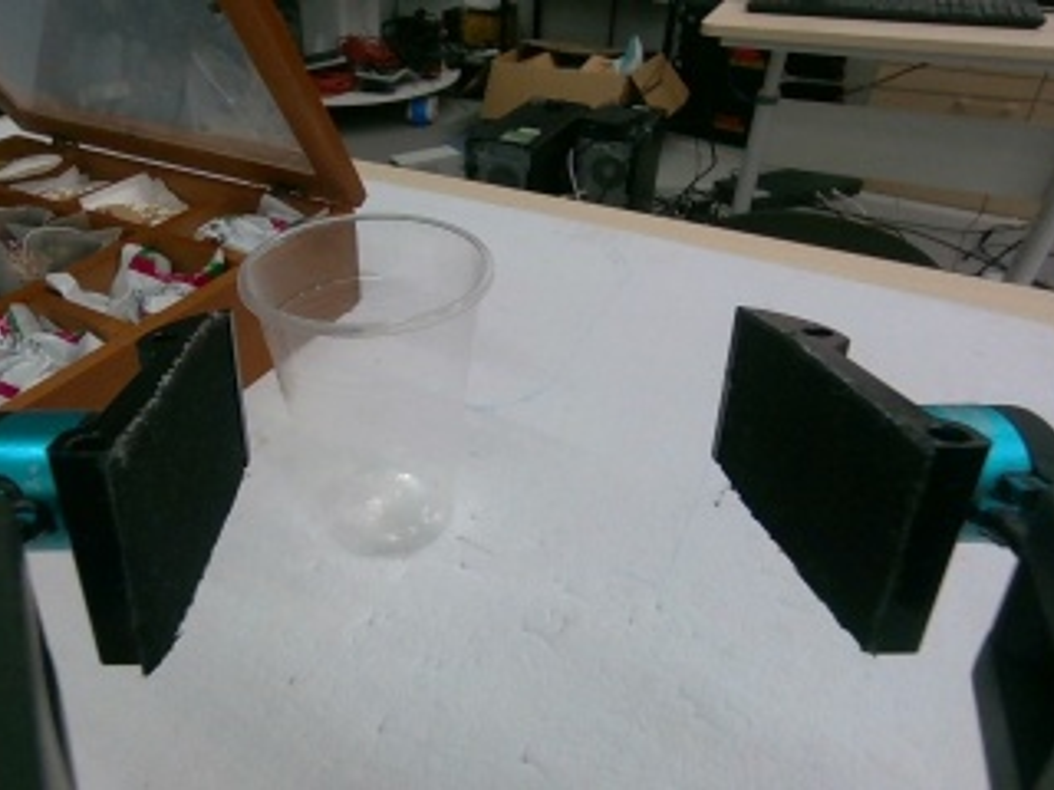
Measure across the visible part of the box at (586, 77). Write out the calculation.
True span ≈ 66.2 cm
Edge pixels: (488, 79), (676, 76)
Apparent span = √((676 - 488)² + (79 - 76)²) = 188 px
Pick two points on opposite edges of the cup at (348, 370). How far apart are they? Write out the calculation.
True span ≈ 10.2 cm
Edge pixels: (323, 525), (375, 213)
Apparent span = √((375 - 323)² + (525 - 213)²) = 316 px
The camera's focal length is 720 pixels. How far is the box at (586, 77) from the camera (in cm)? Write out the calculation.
Depth = focal length × true span / apparent span = 720 × 66.2 / 188 = 253.5 cm
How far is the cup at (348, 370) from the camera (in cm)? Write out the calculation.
Depth = focal length × true span / apparent span = 720 × 10.2 / 316 = 23.2 cm
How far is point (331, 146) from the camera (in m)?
0.317
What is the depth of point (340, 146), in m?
0.321
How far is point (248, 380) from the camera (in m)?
0.310
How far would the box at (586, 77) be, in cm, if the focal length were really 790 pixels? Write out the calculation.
Depth = focal length × true span / apparent span = 790 × 66.2 / 188 = 278.2 cm
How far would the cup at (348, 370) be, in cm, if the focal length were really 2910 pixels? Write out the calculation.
Depth = focal length × true span / apparent span = 2910 × 10.2 / 316 = 93.9 cm
